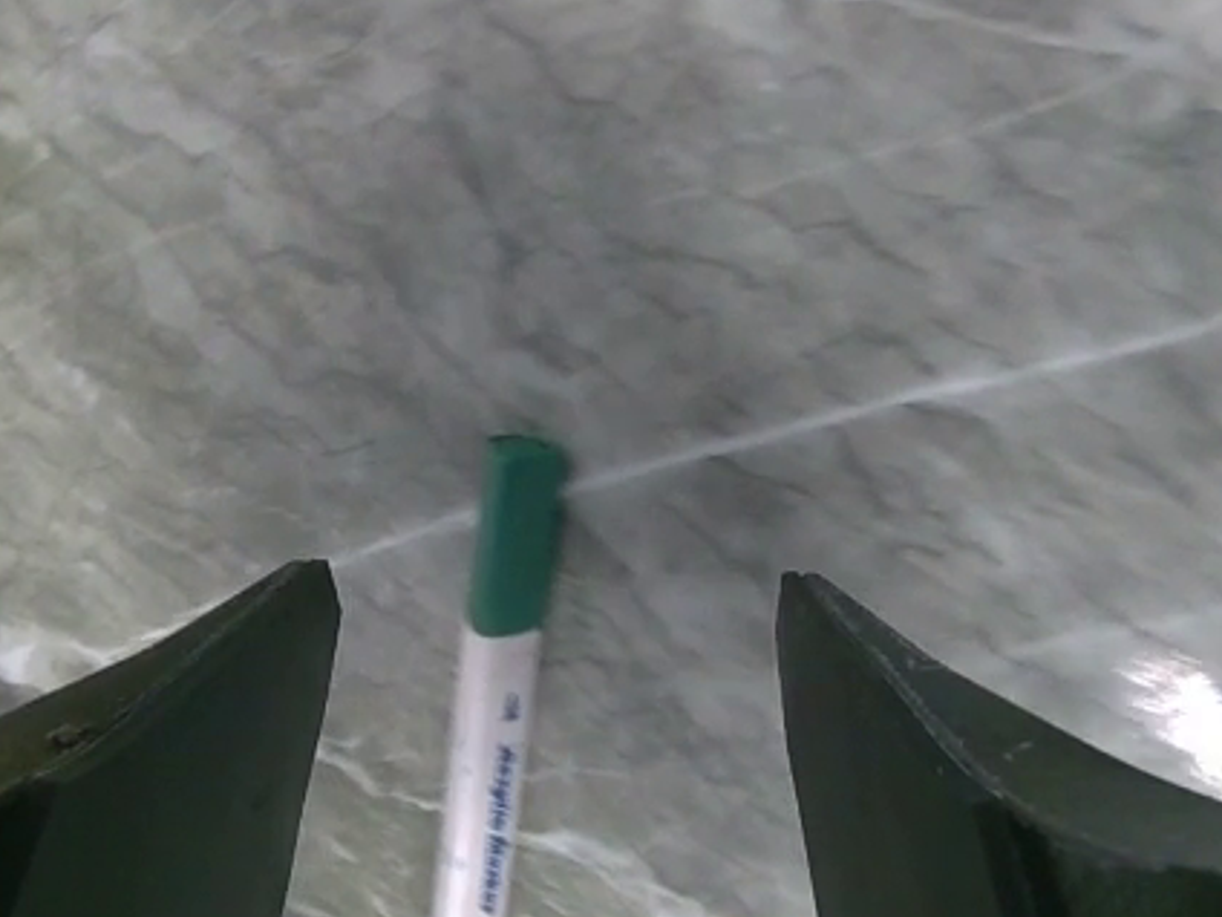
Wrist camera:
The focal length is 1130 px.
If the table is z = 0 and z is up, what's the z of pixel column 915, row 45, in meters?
0.000

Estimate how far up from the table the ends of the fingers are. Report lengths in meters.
0.033

